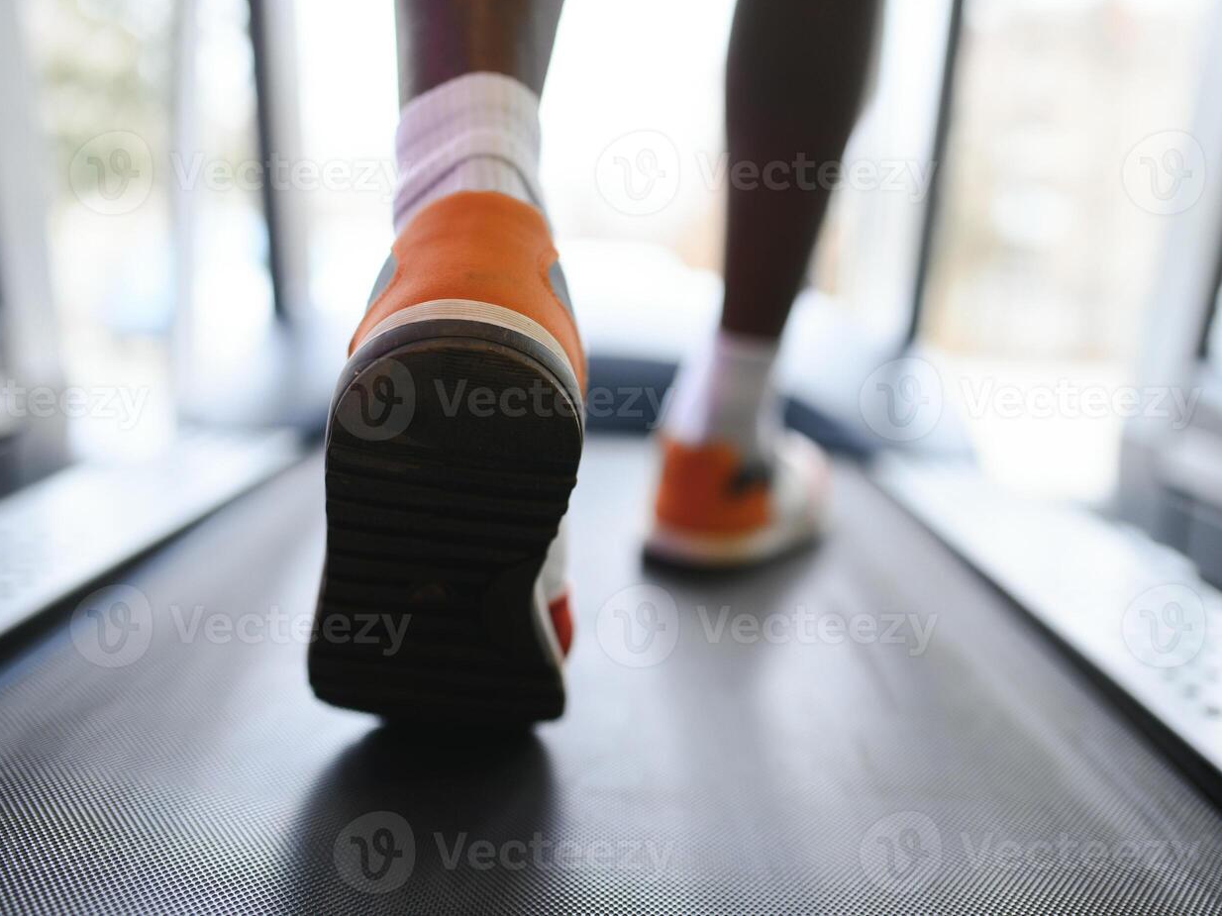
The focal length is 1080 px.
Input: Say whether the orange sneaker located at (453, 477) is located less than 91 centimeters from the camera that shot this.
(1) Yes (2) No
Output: (1) Yes
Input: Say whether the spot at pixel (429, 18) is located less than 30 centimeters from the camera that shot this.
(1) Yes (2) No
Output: (2) No
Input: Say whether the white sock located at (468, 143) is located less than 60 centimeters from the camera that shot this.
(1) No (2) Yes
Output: (2) Yes
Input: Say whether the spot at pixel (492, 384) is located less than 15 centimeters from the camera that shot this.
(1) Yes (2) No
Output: (2) No
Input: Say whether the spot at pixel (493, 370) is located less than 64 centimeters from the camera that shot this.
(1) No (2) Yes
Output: (2) Yes
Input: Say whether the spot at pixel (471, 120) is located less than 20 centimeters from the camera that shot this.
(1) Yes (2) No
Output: (2) No
